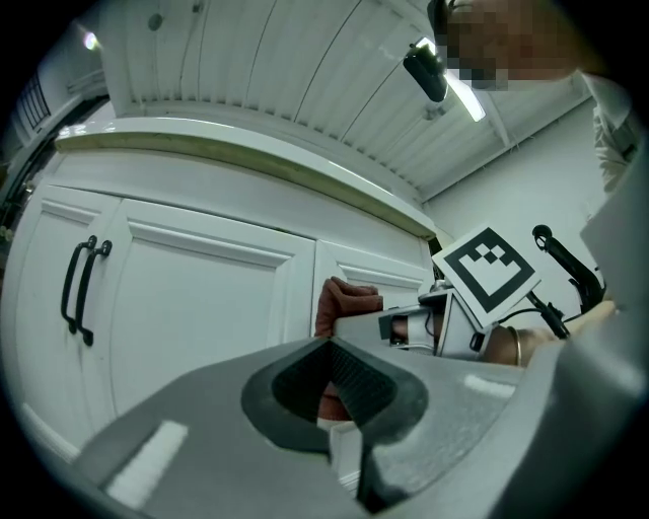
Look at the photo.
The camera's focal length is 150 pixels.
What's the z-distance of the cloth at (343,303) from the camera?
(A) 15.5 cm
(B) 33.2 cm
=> A
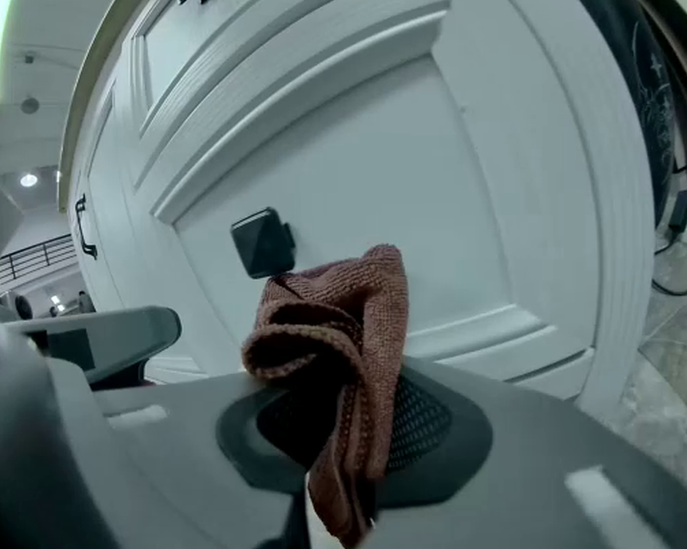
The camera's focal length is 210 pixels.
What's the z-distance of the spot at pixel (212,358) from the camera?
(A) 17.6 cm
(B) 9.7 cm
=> A
